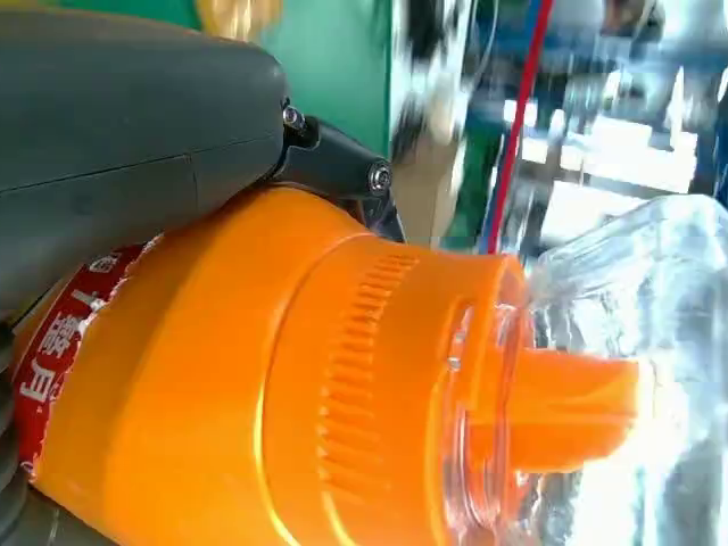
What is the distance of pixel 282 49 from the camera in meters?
0.543

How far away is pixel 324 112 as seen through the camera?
26.97 inches

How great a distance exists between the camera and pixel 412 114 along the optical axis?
3.343 ft

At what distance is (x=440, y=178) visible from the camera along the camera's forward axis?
1.012 meters

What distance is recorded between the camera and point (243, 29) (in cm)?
46.8
